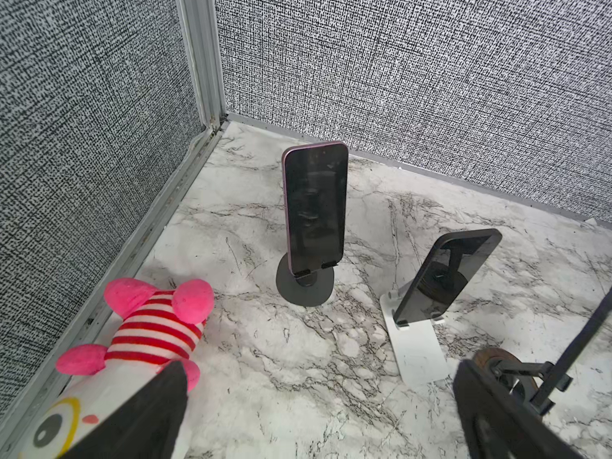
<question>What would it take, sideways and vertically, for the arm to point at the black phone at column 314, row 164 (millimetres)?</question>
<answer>2 millimetres left, 10 millimetres up.</answer>
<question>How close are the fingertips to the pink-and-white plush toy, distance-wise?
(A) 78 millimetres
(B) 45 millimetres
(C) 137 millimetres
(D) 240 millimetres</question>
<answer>(D)</answer>
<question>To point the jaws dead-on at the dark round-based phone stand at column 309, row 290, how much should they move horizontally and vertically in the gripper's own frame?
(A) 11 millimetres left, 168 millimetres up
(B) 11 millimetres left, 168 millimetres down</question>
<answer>(B)</answer>
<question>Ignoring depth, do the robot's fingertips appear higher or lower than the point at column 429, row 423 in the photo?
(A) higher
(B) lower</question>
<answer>(A)</answer>
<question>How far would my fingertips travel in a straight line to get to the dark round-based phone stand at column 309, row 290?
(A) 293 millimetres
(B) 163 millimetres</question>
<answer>(A)</answer>
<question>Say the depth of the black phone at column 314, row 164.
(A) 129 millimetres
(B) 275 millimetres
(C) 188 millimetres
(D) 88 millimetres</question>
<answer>(B)</answer>
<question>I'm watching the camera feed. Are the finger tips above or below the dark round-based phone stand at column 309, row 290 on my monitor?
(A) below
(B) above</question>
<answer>(A)</answer>
